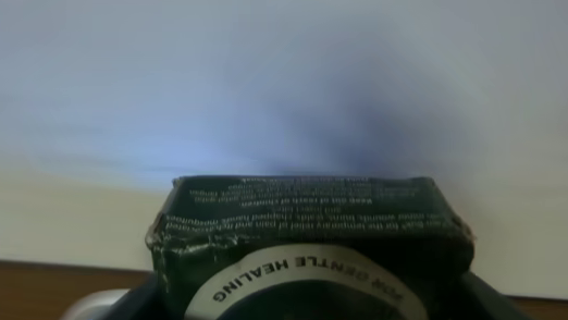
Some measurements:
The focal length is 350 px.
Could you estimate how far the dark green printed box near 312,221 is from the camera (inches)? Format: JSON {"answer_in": 2.7}
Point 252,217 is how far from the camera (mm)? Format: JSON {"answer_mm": 70}
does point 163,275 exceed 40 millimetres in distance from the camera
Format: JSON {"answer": true}
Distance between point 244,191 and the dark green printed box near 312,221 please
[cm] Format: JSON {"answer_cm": 1.8}
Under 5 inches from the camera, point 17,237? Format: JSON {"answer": false}
